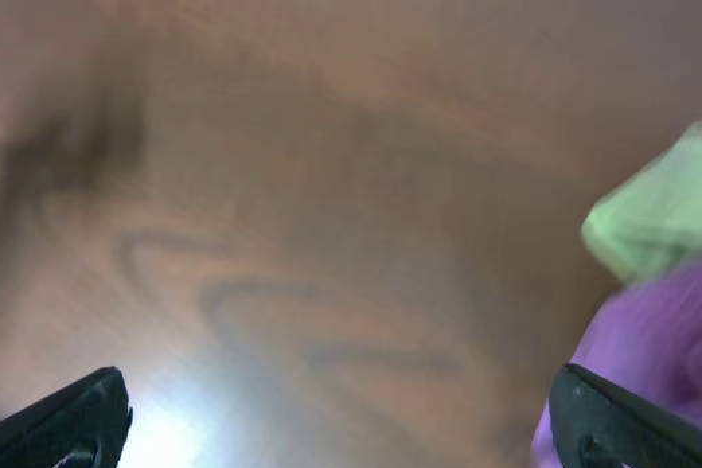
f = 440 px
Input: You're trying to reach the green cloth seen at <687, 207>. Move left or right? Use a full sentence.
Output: Measured against the claw, the green cloth seen at <687, 207> lies right.
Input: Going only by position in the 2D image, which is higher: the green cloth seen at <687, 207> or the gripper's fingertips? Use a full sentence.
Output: The green cloth seen at <687, 207> is higher in the 2D image.
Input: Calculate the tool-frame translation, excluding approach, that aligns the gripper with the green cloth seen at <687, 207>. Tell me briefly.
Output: Go 22.5 centimetres to the right and 2.4 centimetres down.
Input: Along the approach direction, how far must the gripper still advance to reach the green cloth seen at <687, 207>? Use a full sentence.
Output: Counting only the direction the gripper points, the green cloth seen at <687, 207> is ahead of the jaw tips by 18.9 centimetres.
